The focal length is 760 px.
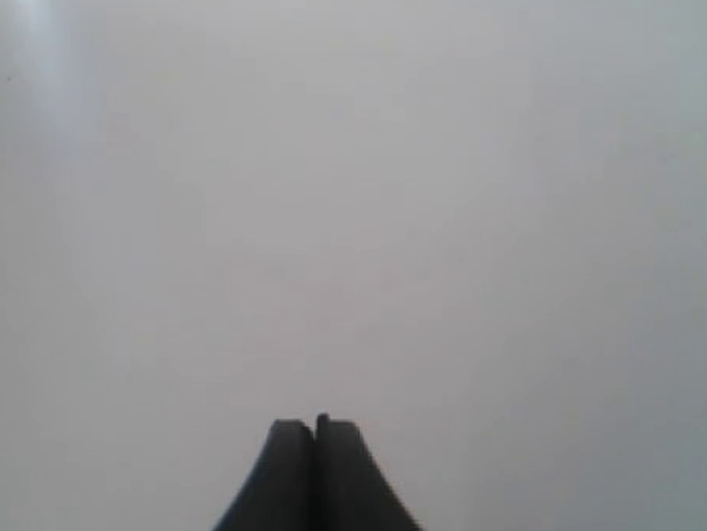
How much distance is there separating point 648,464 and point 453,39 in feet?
1.021

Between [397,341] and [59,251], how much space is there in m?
0.159

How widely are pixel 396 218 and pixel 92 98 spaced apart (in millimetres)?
199

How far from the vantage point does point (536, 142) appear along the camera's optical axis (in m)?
0.416

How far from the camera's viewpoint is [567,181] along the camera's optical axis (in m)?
0.392

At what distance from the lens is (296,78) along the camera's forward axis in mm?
458

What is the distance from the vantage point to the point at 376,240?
13.99 inches

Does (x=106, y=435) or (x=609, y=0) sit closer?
(x=106, y=435)

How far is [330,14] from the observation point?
1.724ft

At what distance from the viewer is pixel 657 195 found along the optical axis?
386 mm

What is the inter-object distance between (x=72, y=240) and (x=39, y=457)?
11.8 cm

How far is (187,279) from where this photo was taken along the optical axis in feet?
1.088

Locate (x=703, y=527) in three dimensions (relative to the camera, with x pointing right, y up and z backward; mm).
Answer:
(113, -85, -258)

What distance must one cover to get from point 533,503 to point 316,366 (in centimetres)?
9.2

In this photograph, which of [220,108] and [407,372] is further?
[220,108]

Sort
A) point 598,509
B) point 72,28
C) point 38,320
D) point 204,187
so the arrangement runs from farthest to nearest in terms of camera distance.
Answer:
point 72,28
point 204,187
point 38,320
point 598,509

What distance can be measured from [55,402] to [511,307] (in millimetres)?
187

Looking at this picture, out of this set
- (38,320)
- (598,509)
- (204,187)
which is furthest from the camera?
(204,187)

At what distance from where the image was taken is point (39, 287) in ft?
1.064

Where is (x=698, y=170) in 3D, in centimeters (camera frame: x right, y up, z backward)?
(17.2, 4.8, -40.1)

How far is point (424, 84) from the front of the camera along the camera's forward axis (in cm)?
45.5

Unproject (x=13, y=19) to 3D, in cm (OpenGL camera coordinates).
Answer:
(-22.9, 16.5, -50.7)

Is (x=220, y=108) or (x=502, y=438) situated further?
(x=220, y=108)
